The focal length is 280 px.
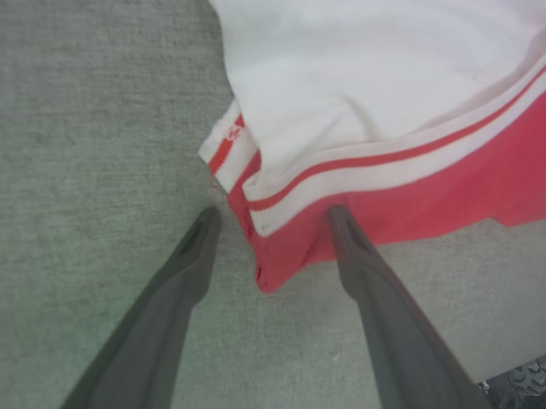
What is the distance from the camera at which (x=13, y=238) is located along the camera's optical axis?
87 mm

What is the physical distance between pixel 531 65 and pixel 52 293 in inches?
8.04

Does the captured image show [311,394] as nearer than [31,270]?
No

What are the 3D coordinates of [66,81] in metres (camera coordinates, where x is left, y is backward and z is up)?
(0.062, -0.083, 0.037)

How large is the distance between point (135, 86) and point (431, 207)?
4.81 inches

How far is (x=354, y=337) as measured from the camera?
128 millimetres

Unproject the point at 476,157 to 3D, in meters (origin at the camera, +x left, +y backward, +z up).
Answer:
(-0.088, -0.114, 0.020)

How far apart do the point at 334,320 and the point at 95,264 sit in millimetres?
95

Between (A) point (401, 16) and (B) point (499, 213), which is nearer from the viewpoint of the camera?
(A) point (401, 16)

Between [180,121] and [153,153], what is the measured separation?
0.043 ft

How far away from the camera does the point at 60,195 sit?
88 mm

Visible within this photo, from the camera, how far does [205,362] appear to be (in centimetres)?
11.2

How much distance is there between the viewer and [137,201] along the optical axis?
0.093m

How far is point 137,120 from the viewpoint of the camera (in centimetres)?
8.9

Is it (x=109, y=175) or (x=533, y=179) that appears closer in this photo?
(x=109, y=175)

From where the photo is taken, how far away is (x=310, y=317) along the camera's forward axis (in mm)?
119

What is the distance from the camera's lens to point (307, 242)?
107 mm

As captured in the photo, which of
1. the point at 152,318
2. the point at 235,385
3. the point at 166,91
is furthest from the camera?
the point at 235,385

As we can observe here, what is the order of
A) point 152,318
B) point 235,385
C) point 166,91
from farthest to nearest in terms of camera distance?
point 235,385, point 166,91, point 152,318

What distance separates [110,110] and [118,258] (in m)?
0.048

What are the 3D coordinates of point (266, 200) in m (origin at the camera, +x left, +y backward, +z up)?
(0.002, -0.098, 0.001)

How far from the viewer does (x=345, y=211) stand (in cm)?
9.9

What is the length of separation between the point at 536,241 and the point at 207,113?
0.184 m
